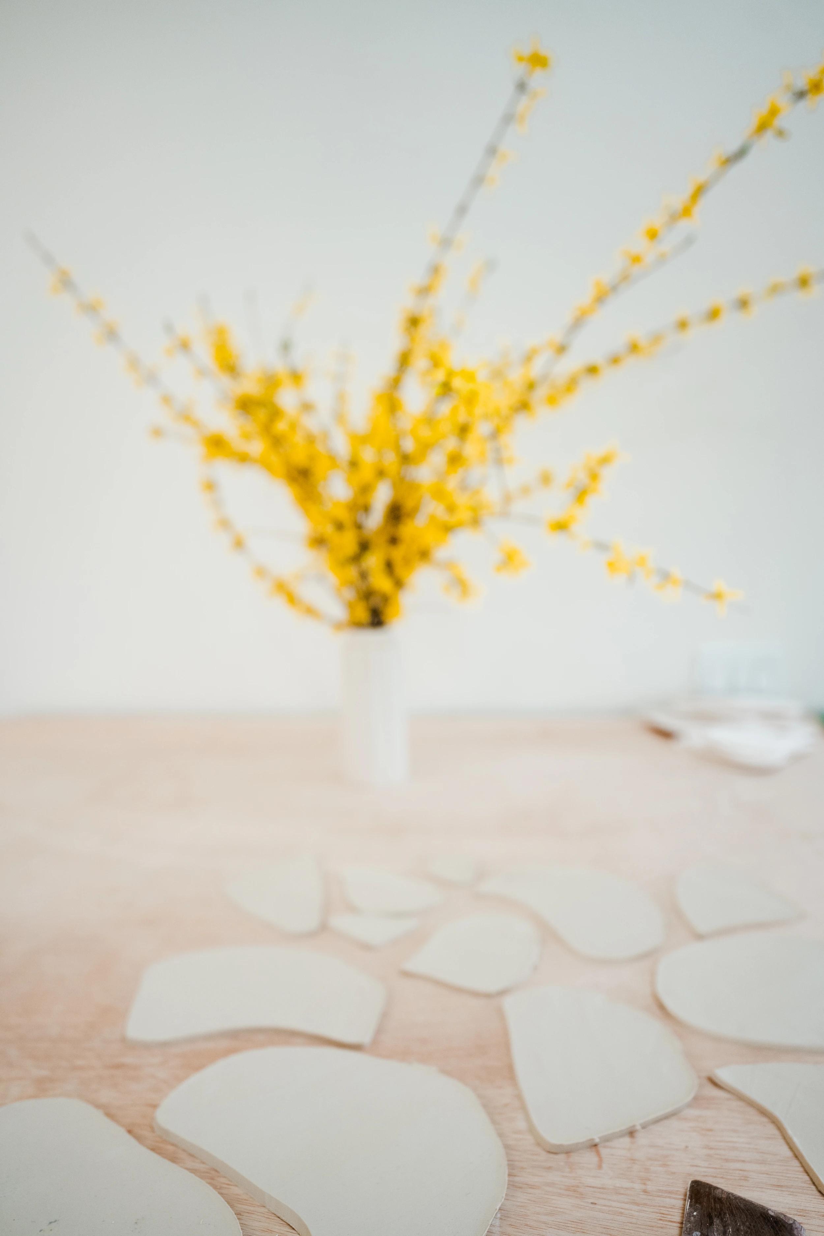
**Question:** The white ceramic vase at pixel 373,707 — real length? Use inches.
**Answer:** 8.0in or so.

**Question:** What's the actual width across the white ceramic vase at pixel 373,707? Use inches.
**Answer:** About 3.1in.

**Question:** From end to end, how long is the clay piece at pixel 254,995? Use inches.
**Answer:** Somewhere around 7.8in.

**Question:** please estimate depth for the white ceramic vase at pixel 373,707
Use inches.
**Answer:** The depth is 41.1in.

